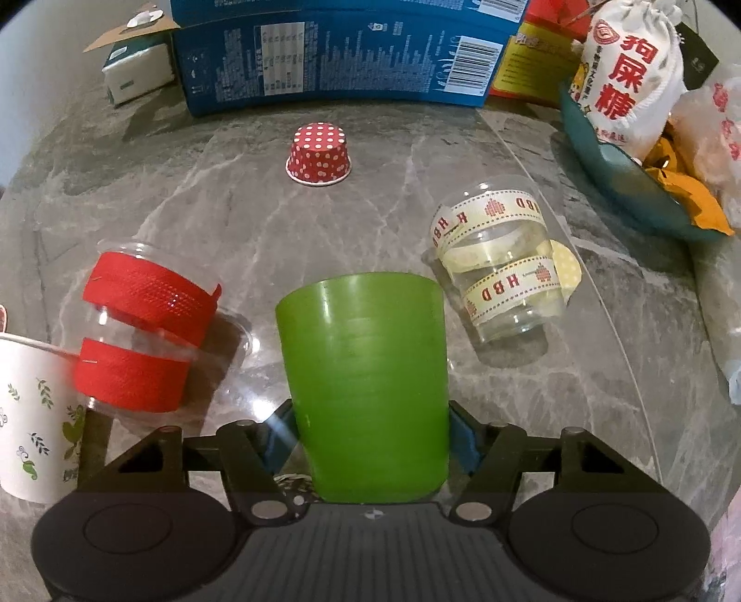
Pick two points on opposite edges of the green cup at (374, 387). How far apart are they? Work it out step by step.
True size ≈ 5.7 cm
Edges: (290, 393), (448, 383)
Apparent size = sqrt((448 - 290)^2 + (393 - 383)^2) = 158 px
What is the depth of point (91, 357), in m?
0.110
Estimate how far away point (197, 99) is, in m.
0.236
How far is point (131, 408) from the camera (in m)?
0.114
